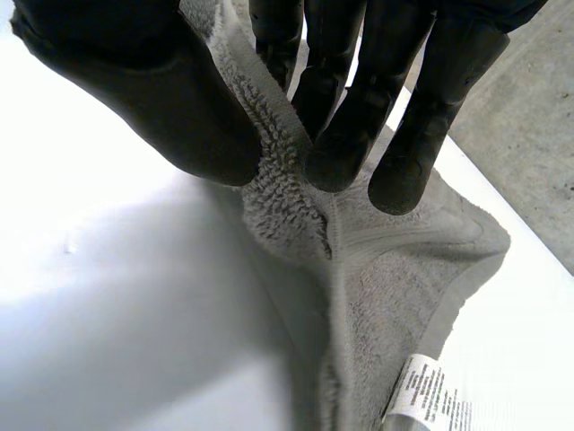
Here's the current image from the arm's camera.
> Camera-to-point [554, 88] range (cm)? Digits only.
51.3
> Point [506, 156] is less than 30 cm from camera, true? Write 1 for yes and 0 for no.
0
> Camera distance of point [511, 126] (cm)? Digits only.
55.5
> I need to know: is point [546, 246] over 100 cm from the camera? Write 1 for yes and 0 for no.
0
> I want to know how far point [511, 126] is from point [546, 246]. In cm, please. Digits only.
19.5
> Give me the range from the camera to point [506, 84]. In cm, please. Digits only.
55.5
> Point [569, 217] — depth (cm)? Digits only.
51.4
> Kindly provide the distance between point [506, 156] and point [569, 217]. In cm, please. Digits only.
12.6
